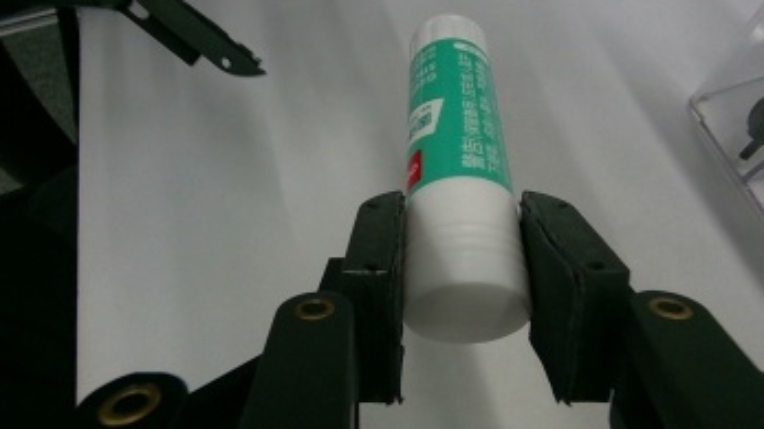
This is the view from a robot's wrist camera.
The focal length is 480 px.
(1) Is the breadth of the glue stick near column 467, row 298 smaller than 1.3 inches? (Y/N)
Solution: Y.
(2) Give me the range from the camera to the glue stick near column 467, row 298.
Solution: 7.7 centimeters.
